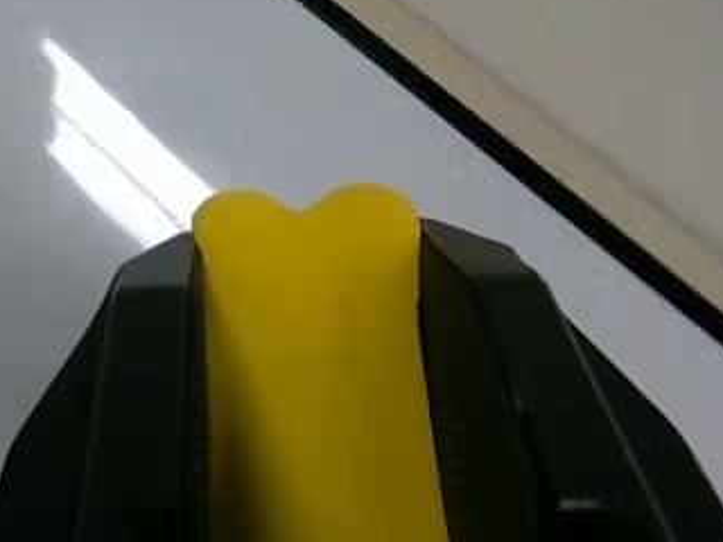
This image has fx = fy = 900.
> which one is more distant point (376, 319) or point (179, 197)
point (179, 197)
> Please compute the straight-line distance between point (441, 100) and point (179, 197).
~5.2 cm
> Depth reading at point (376, 152)?
~16.1 cm
